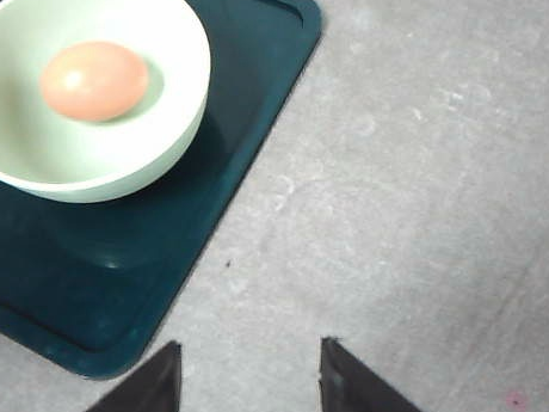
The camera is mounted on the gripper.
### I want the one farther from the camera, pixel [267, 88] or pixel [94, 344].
Pixel [267, 88].

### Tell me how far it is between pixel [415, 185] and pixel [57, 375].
220 millimetres.

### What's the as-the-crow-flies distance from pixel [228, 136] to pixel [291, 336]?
124 millimetres.

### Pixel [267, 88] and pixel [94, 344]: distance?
180 millimetres.

